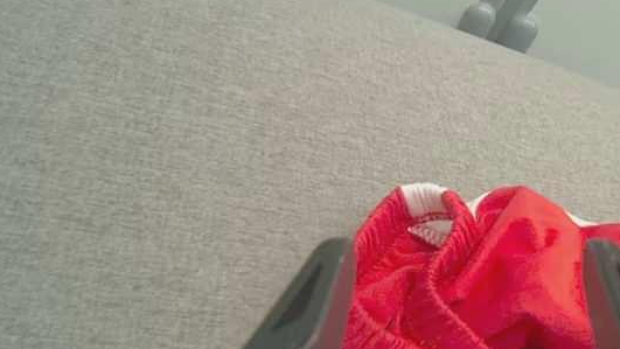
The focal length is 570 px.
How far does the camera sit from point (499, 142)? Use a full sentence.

The depth of point (499, 142) is 28.8cm.

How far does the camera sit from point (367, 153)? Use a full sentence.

The depth of point (367, 153) is 25.3cm.

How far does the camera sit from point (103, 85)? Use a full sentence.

The depth of point (103, 85) is 24.0cm.

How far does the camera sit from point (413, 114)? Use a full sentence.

The depth of point (413, 114) is 28.3cm.

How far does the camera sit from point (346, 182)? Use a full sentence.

The depth of point (346, 182) is 23.8cm.

